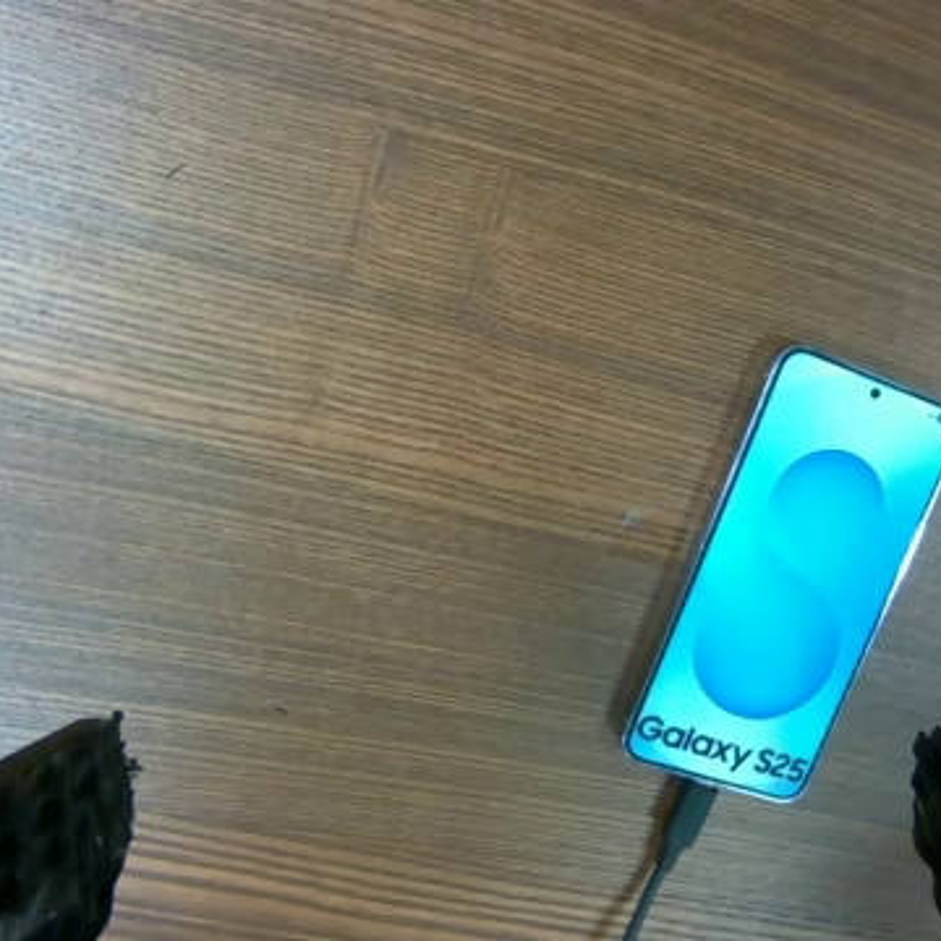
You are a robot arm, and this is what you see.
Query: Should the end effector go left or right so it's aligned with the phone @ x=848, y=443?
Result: right
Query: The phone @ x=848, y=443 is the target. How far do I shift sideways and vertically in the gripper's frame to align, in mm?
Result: 100 to the right, then 39 down
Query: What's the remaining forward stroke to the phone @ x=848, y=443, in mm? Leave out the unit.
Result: 179
